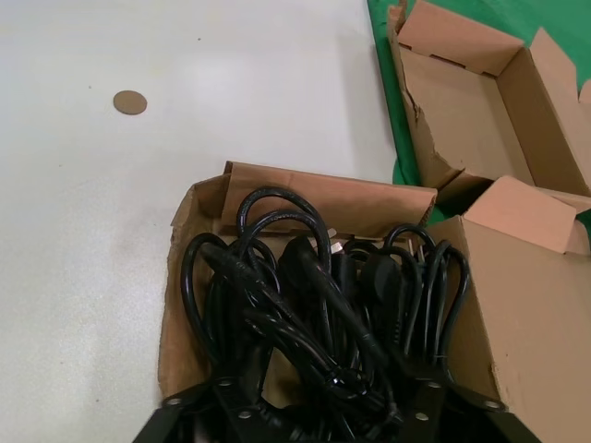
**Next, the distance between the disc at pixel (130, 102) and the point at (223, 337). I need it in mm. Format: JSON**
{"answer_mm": 216}

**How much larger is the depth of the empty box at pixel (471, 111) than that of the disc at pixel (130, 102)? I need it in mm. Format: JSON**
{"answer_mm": 151}

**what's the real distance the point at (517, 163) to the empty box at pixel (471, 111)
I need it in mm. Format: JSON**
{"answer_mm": 86}

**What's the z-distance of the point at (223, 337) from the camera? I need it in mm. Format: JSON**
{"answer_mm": 204}

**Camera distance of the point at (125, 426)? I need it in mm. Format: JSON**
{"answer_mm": 209}

